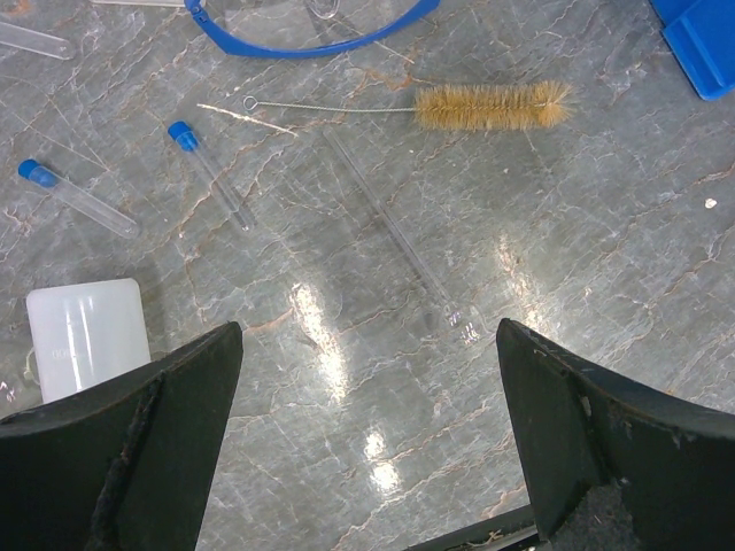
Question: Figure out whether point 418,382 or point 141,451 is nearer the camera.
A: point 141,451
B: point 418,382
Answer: A

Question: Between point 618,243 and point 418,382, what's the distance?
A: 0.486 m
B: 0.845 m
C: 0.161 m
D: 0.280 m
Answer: C

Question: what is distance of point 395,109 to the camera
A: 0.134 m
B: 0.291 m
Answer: B

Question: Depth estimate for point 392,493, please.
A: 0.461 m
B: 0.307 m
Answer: B

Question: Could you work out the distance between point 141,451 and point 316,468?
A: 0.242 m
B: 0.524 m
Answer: A

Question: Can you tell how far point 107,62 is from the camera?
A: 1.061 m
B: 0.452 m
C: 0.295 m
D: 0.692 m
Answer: C

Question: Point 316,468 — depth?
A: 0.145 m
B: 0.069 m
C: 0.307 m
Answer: C

